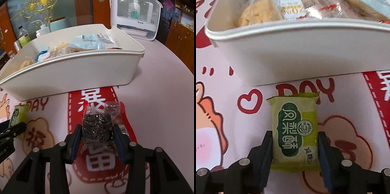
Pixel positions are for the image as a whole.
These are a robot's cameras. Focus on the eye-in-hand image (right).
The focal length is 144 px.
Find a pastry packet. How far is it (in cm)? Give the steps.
Pixel: (294, 132)
Edge pixels: (272, 133), (318, 131)
Apparent size = sqrt((318 - 272)^2 + (133 - 131)^2) = 46 px
Actual size: about 3.6 cm
Depth = focal length * actual size / apparent size = 144 * 3.6 / 46 = 11.3 cm
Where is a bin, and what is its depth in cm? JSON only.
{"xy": [317, 53], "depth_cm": 12.1}
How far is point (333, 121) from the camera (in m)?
0.15
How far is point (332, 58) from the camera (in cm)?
13.1
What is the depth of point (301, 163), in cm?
10.1
